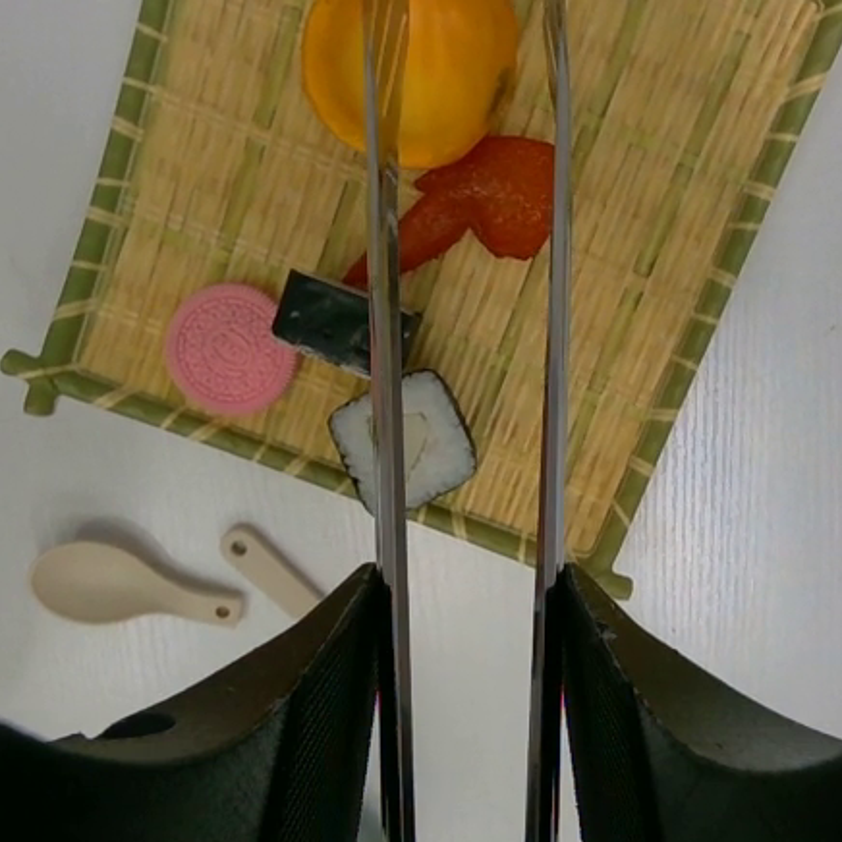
What's the forward offset of the pink disc at (226, 362) from the fingertips along the tool axis (inches)? Answer: 4.5 in.
What's the forward offset of the orange round from the fingertips along the tool axis (inches)? Answer: 6.1 in.
Is the pink disc at (226, 362) on the left or right of the gripper as seen in the photo? Answer: Left.
Is the orange round on the gripper's line, within 2 in? Reply YES or NO. Answer: YES.
